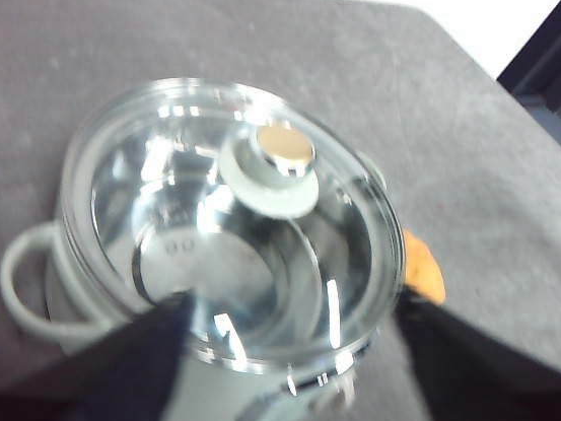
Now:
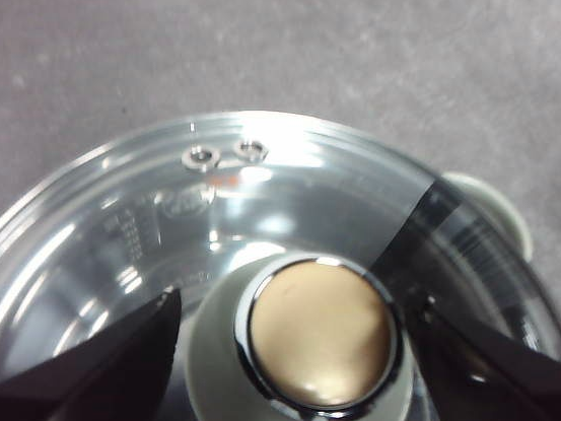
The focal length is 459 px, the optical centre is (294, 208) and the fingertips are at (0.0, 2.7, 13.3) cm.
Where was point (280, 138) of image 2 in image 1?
[259, 103]
